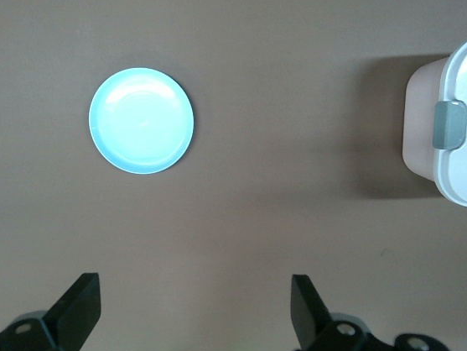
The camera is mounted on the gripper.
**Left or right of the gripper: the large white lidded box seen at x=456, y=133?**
right

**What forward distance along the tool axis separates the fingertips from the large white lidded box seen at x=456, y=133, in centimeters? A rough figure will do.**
28

